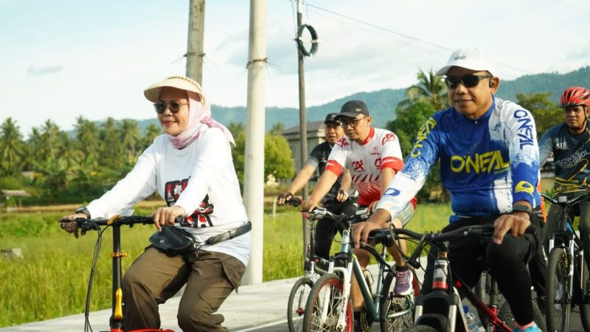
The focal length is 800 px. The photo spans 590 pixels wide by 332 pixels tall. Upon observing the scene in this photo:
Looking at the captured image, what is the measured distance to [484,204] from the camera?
4160 mm

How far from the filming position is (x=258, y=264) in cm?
1166

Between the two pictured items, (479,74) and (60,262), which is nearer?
(479,74)

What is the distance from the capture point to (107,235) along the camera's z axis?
32375 mm

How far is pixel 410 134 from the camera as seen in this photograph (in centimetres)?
7131

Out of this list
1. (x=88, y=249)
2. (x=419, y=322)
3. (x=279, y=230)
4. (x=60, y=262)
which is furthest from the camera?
(x=279, y=230)

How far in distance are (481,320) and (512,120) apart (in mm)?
1034

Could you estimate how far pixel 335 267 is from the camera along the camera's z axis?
6082 millimetres

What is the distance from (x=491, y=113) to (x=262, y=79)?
25.2ft

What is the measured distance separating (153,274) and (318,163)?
15.1ft

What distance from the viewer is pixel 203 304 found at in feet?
13.8

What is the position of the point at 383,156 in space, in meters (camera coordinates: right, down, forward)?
(0.80, -0.08, 7.17)

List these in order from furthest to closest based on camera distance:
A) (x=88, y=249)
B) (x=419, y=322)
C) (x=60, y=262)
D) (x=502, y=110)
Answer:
(x=88, y=249), (x=60, y=262), (x=502, y=110), (x=419, y=322)

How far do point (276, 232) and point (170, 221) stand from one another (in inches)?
1190

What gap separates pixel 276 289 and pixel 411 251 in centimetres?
643

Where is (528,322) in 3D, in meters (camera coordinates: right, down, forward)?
(1.16, 0.78, 3.99)

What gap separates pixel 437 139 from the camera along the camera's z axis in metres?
4.24

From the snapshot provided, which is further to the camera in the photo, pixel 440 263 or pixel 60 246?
pixel 60 246

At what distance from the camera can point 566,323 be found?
6.05 metres

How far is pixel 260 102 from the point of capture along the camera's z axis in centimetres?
1158

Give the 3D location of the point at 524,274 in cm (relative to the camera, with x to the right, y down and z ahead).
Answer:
(111, 53, 387)

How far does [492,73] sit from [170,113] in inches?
71.6

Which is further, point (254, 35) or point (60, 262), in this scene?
point (60, 262)
